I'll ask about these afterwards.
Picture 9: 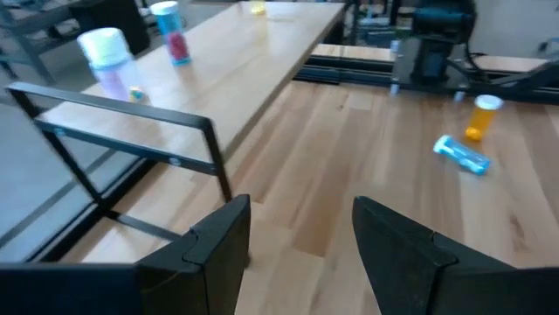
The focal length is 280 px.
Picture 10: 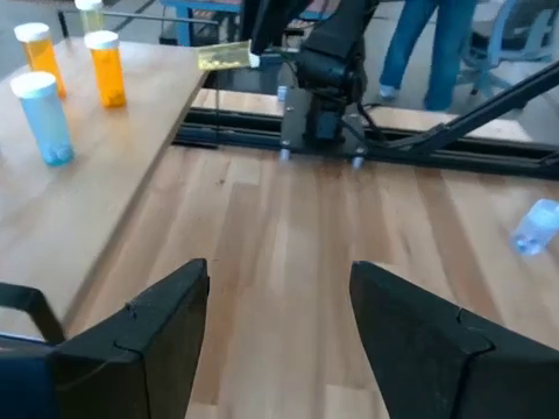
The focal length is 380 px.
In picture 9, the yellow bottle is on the right.
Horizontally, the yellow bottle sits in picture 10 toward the left.
